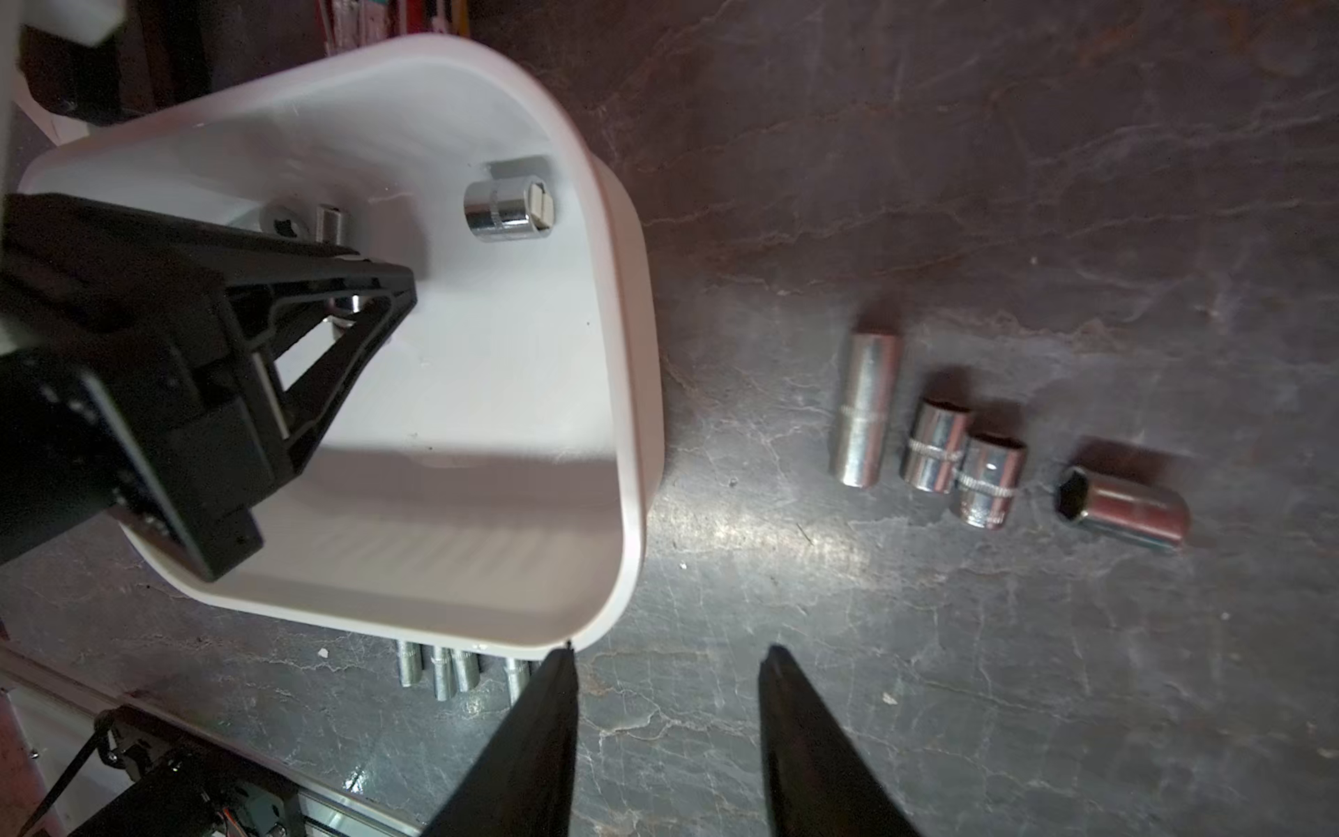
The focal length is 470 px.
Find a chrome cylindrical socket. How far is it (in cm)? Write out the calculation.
Position in the image: (936, 443)
Edge pixels: (922, 490), (948, 404)
Size in pixels = √((948 − 922)² + (490 − 404)²) = 90 px
True size ≈ 2.7 cm
Depth = focal length × true size ÷ size in pixels = 470 × 2.7 ÷ 90 = 14.1 cm
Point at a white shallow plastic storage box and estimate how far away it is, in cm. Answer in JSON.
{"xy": [457, 527], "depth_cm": 21.9}
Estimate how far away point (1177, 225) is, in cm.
12.8
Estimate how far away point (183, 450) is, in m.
0.113
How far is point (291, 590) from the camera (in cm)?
19.0
